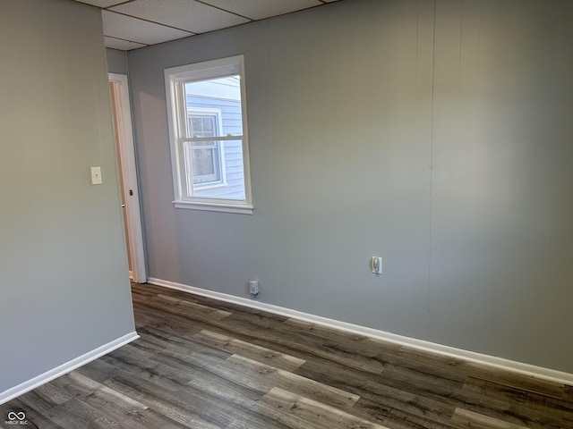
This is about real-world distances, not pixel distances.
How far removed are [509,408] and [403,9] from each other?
2.42 metres

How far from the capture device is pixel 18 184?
2463 millimetres

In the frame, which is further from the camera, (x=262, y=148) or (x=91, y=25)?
(x=262, y=148)

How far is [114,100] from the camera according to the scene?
4180mm

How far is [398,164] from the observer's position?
9.11 feet

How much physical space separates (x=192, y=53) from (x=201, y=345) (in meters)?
2.47

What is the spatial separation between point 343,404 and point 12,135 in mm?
2466

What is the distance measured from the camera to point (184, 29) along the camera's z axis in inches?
131

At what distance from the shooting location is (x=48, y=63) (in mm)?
2561

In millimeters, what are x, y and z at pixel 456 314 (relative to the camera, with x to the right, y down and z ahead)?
(1127, 663, 2732)

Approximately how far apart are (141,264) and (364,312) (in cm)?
253

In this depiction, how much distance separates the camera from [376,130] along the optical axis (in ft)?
9.27

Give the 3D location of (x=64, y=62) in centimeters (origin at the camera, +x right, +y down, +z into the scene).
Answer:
(-142, -98, 264)

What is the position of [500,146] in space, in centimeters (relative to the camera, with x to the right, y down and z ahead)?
(127, -40, 243)

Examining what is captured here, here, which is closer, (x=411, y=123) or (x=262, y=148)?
(x=411, y=123)

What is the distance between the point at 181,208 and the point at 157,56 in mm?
1444

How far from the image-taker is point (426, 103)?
2621 millimetres

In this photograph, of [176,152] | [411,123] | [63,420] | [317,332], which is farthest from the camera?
[176,152]

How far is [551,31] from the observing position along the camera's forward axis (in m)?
2.21

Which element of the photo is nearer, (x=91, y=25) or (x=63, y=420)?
(x=63, y=420)

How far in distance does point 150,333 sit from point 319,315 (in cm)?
136

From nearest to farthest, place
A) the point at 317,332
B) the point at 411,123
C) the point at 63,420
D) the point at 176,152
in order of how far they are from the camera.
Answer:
1. the point at 63,420
2. the point at 411,123
3. the point at 317,332
4. the point at 176,152

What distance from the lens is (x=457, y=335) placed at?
9.04 feet
